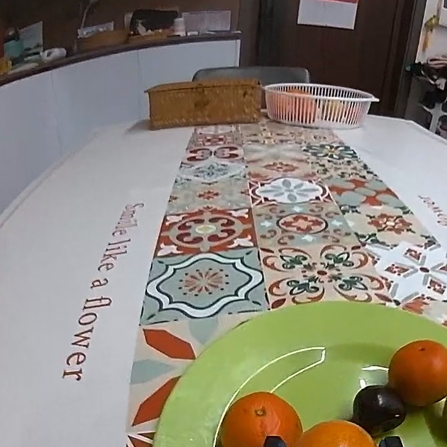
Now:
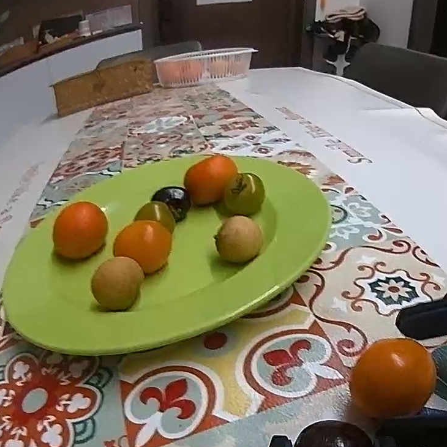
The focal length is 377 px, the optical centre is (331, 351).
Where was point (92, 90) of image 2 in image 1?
[192, 108]
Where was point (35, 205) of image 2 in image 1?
[144, 294]
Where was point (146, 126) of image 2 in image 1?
[272, 187]
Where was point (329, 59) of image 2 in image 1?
[425, 105]
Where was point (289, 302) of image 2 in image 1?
out of view
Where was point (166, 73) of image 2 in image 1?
[277, 106]
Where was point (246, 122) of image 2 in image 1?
[397, 218]
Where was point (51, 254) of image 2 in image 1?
out of view
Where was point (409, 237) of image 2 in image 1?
out of view
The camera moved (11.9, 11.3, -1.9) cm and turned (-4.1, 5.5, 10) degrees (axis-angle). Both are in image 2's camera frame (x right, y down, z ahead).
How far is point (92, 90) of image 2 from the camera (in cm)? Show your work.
Match in image 1: (192, 108)
Lens distortion: too large to triangulate
Estimated depth ≈ 59.1 cm
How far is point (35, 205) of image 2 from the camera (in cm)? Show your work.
Match in image 1: (144, 294)
Lens distortion: too large to triangulate
Estimated depth ≈ 27.4 cm
